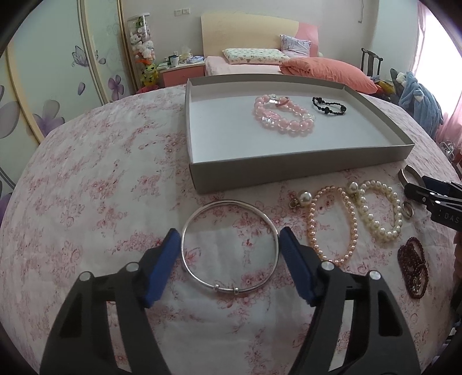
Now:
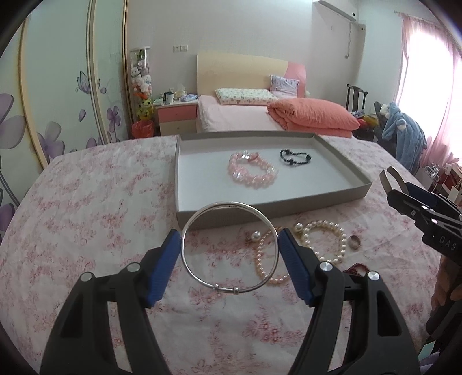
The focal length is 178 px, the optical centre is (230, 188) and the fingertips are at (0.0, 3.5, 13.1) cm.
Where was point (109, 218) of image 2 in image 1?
[100, 186]
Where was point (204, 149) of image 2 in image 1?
[221, 94]
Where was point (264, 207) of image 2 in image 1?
[309, 158]
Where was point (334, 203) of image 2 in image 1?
[380, 162]
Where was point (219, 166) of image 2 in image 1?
[243, 111]
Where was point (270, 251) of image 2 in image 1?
[324, 219]
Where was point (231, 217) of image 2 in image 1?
[268, 171]
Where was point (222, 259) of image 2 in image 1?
[261, 234]
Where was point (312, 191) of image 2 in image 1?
[357, 144]
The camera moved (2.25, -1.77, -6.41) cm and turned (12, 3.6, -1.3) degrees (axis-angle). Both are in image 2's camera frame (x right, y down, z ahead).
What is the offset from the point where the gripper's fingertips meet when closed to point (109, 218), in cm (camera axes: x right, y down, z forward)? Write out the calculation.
In image 1: (100, 186)
Lens distortion: too large to triangulate
Depth ~ 20.6 cm
Right of the camera ~ -17.1 cm
Down from the camera ~ 4.3 cm
Offset = (right, down, depth) - fingertips = (-17.1, 4.3, 20.6) - (0.0, 3.5, 13.1) = (-17.1, 0.8, 7.5) cm
If I closed now, would that point be between the fingertips? no
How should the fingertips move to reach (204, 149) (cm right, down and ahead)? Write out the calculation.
In image 1: (221, 94)
Lens distortion: too large to triangulate
Depth ~ 34.7 cm
Right of the camera ~ -5.2 cm
Down from the camera ~ -7.7 cm
Offset = (right, down, depth) - fingertips = (-5.2, -7.7, 34.7) - (0.0, 3.5, 13.1) = (-5.2, -11.2, 21.6) cm
If I closed now, would that point be between the fingertips? no
